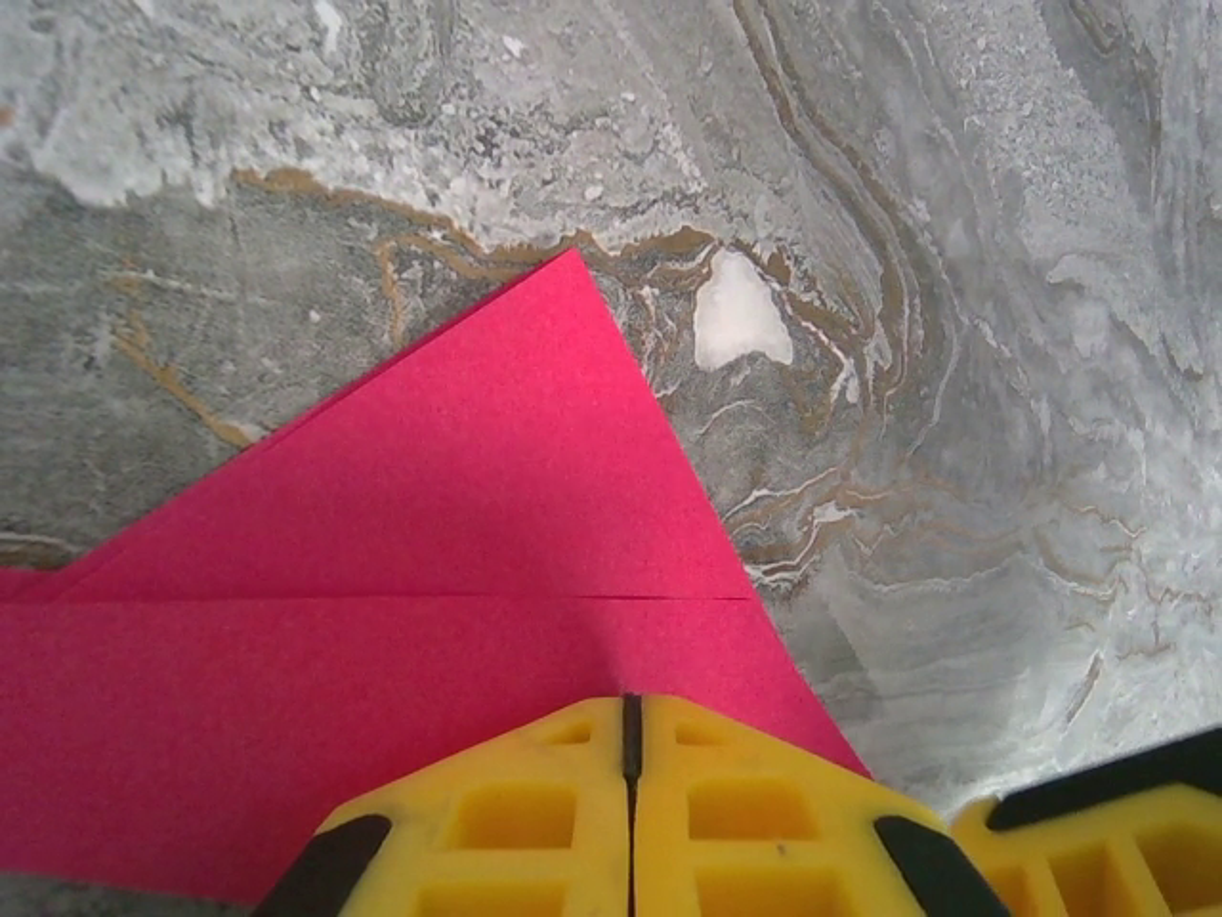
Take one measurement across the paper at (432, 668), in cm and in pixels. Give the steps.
True span: about 7.6 cm
Endpoints: (63, 874), (714, 512)
Span in the image = sqrt((714 - 63)^2 + (874 - 512)^2) = 745 px
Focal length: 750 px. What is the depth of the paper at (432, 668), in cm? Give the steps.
Depth = focal length * true span / span in the image = 750 * 7.6 / 745 = 7.7 cm
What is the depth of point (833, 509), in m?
0.13
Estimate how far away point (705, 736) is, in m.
0.08
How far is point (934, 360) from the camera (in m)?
0.15
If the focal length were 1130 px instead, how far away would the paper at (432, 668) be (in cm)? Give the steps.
Depth = focal length * true span / span in the image = 1130 * 7.6 / 745 = 11.5 cm
